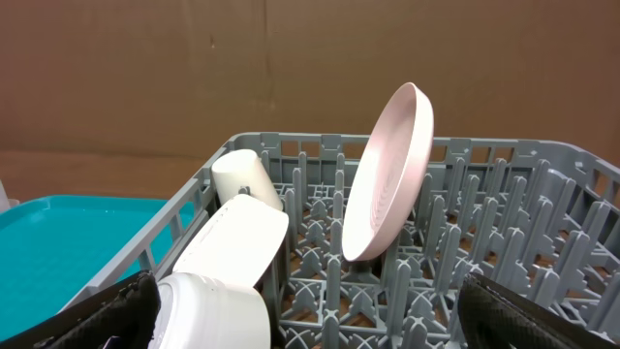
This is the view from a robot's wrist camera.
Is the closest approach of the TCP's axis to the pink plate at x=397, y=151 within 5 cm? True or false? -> False.
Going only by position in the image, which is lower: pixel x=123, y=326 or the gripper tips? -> Pixel x=123, y=326 is lower in the image.
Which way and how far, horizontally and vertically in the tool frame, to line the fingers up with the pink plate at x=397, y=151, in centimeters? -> In the gripper's own frame, pointing the fingers straight at the pink plate at x=397, y=151 calls for a shift of 9.7 cm right and 5.0 cm down.
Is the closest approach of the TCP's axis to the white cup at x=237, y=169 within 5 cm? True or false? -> False.
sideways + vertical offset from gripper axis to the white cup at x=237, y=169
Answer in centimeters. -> In the end effector's frame, pointing the fingers straight at the white cup at x=237, y=169 calls for a shift of 8.3 cm left and 7.6 cm down.
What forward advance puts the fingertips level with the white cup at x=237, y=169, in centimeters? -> Counting only the direction the gripper points, the white cup at x=237, y=169 is ahead of the jaw tips by 26.3 cm.
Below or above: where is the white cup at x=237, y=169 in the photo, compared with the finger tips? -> In the photo, the white cup at x=237, y=169 is above the finger tips.
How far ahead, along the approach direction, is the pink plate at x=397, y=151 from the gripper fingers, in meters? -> Along where the gripper points, the separation between its tips and the pink plate at x=397, y=151 is 0.250 m.
